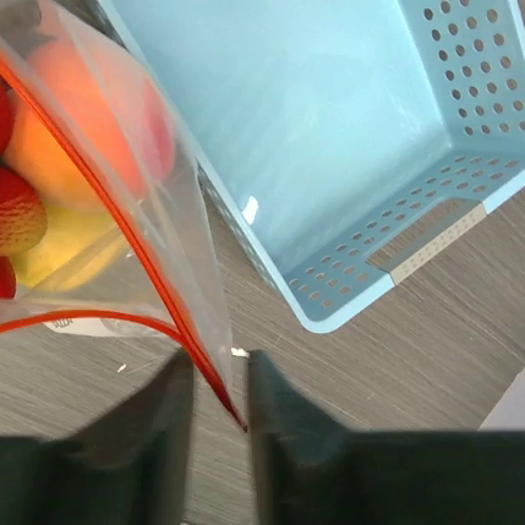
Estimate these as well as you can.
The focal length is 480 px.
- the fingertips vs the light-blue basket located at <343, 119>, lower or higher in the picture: lower
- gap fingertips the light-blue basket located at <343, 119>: 268 mm
